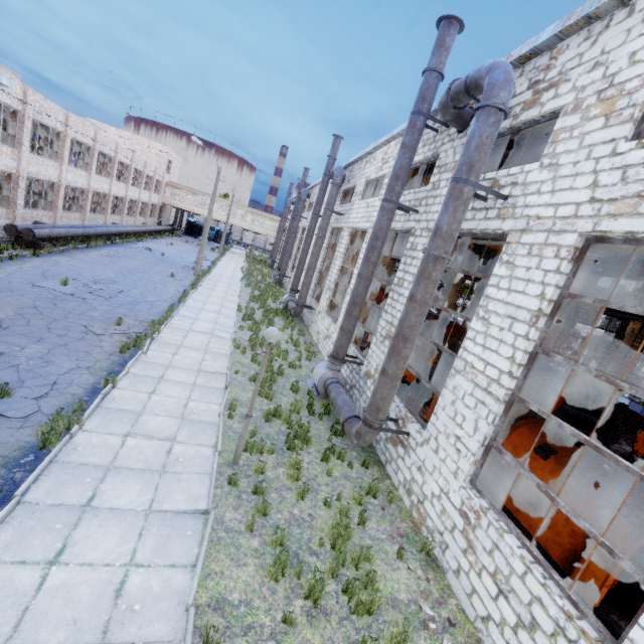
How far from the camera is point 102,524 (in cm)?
538

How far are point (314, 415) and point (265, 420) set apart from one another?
199 centimetres

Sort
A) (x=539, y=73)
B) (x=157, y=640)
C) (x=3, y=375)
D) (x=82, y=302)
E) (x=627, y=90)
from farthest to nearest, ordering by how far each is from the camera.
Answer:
(x=82, y=302)
(x=3, y=375)
(x=539, y=73)
(x=627, y=90)
(x=157, y=640)

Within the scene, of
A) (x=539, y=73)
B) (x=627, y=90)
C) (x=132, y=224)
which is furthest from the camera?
(x=132, y=224)

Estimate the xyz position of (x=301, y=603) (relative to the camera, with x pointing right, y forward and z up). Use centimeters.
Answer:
(-33, 516, -451)

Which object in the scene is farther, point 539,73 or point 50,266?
point 50,266

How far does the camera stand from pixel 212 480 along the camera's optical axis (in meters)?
6.80

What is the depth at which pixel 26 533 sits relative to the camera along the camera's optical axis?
4.91 meters

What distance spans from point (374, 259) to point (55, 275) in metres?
16.2

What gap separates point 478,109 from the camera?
6949 mm

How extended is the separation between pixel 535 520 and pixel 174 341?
13.1 metres

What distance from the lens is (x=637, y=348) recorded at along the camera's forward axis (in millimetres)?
19516

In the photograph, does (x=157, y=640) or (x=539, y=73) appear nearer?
(x=157, y=640)

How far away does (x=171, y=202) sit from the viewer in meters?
51.3

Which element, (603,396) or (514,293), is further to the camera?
(603,396)

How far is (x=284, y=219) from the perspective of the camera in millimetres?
45094

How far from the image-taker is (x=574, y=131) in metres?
6.10

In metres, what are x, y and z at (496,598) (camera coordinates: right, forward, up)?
(2.92, 5.39, -4.62)

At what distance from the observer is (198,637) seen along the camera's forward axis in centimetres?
436

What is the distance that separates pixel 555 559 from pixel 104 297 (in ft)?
62.1

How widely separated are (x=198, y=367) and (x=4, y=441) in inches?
224

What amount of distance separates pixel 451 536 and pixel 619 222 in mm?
6419

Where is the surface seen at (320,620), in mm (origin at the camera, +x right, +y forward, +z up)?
(-23, 5008, -4640)
